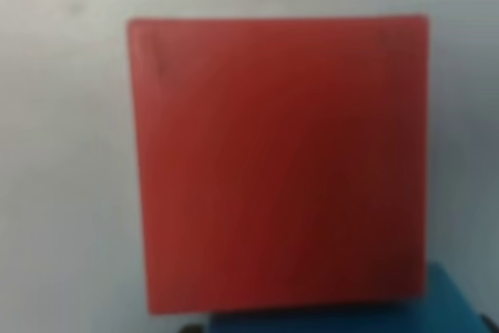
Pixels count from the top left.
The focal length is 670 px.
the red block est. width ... 41 mm
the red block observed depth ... 96 mm
